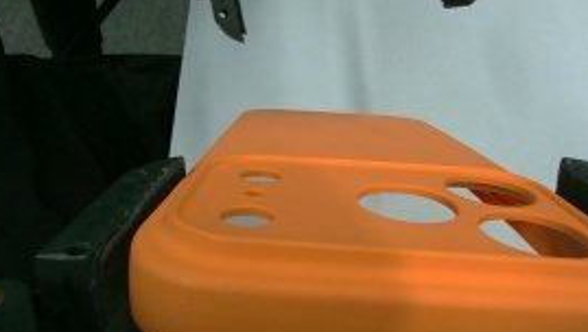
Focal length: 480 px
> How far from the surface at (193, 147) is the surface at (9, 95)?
5.5 in.
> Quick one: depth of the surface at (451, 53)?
12.5 in.
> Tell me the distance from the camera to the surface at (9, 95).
12.7 in.
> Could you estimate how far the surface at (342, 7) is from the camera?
13.2 in.
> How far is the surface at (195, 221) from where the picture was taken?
2.6 in.
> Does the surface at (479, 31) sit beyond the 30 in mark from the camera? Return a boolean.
False
